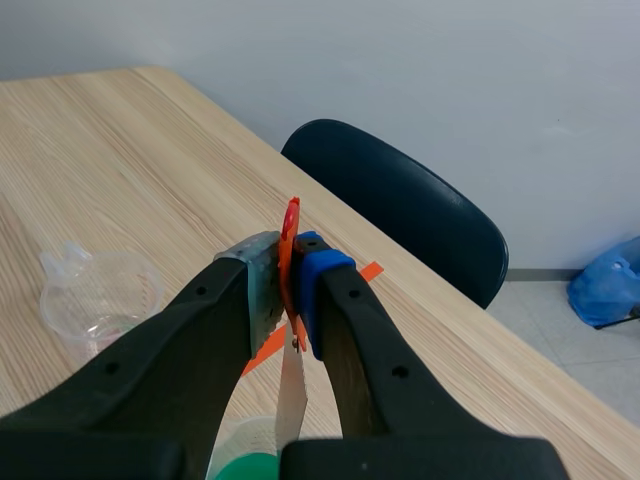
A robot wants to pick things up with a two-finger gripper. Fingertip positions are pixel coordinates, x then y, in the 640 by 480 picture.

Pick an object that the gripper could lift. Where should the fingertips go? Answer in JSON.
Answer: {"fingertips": [[45, 282], [142, 258]]}

